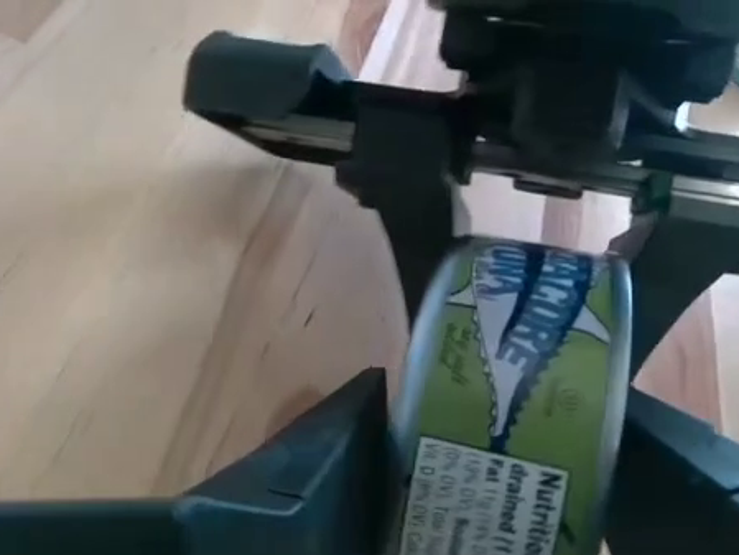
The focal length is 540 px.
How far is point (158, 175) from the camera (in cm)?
15.9
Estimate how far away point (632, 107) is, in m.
0.115
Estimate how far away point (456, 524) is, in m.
0.077
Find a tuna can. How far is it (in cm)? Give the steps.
Pixel: (511, 405)
Edges: (393, 413), (620, 423)
Span in pixels = sqrt((620 - 393)^2 + (423 - 413)^2) = 227 px
Actual span: about 3.3 cm
Distance = focal length * actual span / span in pixels = 540 * 3.3 / 227 = 7.9 cm
